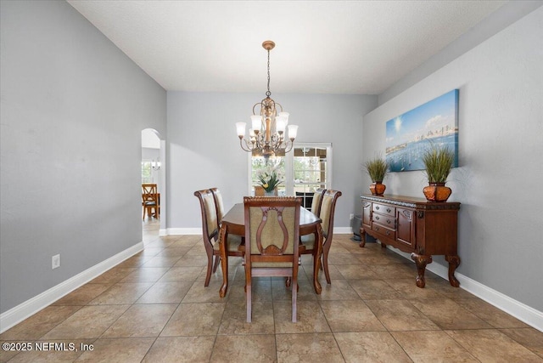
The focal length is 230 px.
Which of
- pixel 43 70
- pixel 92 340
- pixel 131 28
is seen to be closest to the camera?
pixel 92 340

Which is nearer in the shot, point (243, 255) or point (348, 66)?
point (243, 255)

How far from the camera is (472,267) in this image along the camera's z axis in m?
2.30

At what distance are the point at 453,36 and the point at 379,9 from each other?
1.19 meters

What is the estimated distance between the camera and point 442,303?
209 cm

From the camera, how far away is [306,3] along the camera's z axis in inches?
87.0

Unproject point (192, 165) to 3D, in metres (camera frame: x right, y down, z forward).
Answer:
(-1.62, -0.33, 4.62)

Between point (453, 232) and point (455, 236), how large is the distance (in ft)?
0.18

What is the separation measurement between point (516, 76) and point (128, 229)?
4.68m

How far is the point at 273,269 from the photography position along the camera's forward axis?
6.03 ft

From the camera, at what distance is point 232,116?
15.1ft

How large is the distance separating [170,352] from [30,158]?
1.94 metres

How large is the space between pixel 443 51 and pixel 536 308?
296 centimetres

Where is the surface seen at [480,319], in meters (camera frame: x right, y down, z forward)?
(1.71, 1.12, 1.84)

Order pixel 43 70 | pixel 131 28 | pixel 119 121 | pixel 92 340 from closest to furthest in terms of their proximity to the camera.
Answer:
pixel 92 340
pixel 43 70
pixel 131 28
pixel 119 121

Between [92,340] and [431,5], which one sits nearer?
[92,340]

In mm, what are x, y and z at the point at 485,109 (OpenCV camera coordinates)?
(2072, -698, 2188)

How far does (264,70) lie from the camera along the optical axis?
363 centimetres

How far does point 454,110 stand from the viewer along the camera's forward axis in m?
2.50

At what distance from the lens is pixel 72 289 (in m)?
2.29

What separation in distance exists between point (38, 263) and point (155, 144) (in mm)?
7762

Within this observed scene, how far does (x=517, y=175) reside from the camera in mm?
1915
